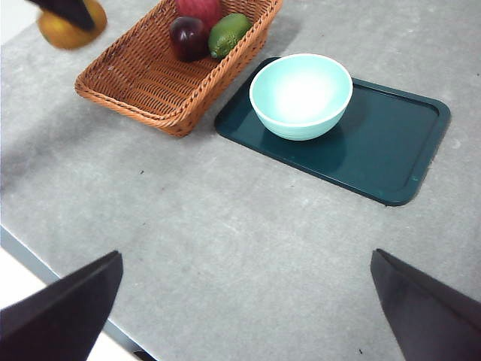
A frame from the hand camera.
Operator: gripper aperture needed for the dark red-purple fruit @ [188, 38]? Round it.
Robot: 2 inches
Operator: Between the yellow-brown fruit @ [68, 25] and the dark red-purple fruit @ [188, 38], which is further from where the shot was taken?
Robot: the dark red-purple fruit
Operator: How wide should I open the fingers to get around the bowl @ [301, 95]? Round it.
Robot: 5 inches
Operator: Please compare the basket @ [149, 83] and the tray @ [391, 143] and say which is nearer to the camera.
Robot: the tray
